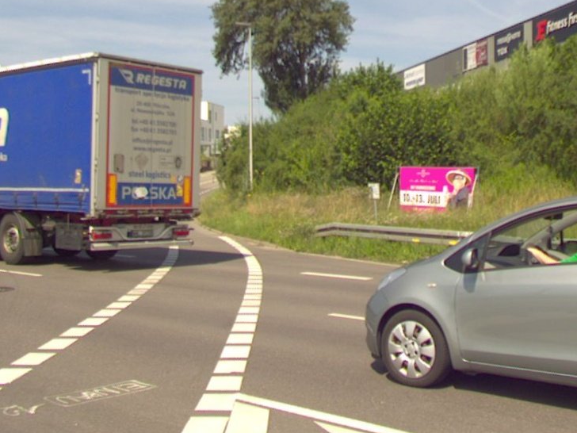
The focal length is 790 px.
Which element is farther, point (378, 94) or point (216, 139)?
point (378, 94)

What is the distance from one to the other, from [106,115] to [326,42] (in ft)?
135

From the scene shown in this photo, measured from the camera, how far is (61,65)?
49.0 ft

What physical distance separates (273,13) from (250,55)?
3145mm

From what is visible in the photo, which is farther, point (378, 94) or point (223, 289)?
point (378, 94)

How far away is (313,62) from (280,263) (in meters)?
40.4

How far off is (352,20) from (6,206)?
4214cm

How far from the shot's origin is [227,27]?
177 feet

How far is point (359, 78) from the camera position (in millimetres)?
39058

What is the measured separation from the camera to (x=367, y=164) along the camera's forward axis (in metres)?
31.7

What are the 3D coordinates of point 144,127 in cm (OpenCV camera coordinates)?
(-257, -156, 1420)

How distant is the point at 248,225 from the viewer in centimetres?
2465

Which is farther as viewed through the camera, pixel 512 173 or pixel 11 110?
pixel 512 173

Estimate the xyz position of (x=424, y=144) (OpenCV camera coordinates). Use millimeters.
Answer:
(5280, -2718, 30397)

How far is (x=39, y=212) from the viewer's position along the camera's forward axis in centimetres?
1561

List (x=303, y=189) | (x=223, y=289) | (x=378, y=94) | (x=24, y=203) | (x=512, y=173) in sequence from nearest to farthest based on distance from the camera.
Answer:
(x=223, y=289), (x=24, y=203), (x=512, y=173), (x=303, y=189), (x=378, y=94)

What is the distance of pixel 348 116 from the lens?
1468 inches

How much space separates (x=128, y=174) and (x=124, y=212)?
0.69m

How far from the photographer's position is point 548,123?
109 ft

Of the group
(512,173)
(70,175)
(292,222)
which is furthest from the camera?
(512,173)

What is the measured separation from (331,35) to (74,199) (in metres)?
40.9

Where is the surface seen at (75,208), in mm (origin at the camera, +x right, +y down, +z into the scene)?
(-3930, -153, 14788)

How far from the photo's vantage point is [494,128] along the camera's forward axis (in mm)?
30911
